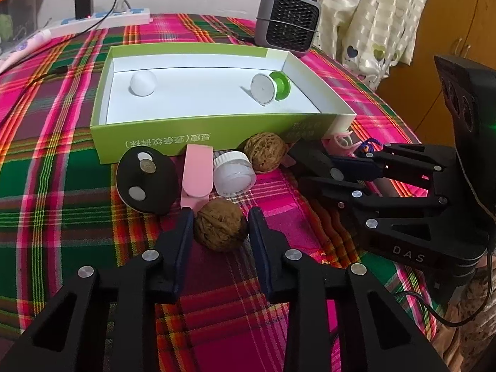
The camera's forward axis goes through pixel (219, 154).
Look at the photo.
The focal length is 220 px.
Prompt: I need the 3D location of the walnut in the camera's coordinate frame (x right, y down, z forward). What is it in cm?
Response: (0.0, 3.6, 10.7)

